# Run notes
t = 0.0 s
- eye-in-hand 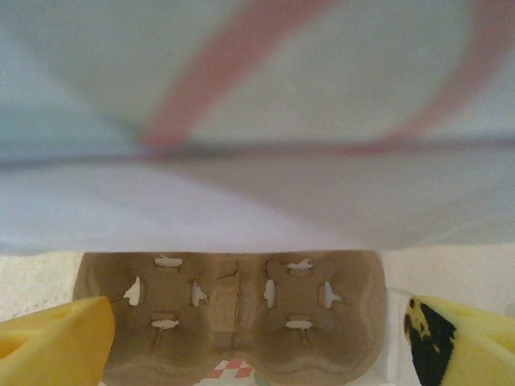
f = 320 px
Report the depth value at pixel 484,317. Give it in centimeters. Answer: 7.4 centimetres or so.
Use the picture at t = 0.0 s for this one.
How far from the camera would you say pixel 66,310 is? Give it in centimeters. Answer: Around 8.1 centimetres.
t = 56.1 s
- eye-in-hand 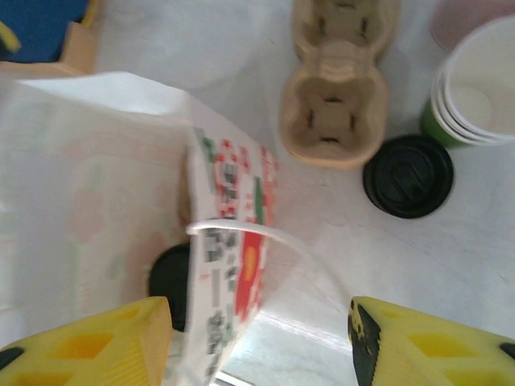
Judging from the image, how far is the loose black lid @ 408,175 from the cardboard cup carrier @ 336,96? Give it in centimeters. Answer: roughly 11.9 centimetres
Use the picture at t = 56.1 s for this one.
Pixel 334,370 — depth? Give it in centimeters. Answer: Close to 39.3 centimetres.
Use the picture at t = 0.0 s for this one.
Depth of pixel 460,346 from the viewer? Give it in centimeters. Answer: Looks like 7.0 centimetres.
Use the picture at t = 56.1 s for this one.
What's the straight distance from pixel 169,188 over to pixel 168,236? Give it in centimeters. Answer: About 6.0 centimetres.
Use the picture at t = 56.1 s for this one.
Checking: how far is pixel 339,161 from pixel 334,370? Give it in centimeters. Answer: The distance is about 26.5 centimetres.
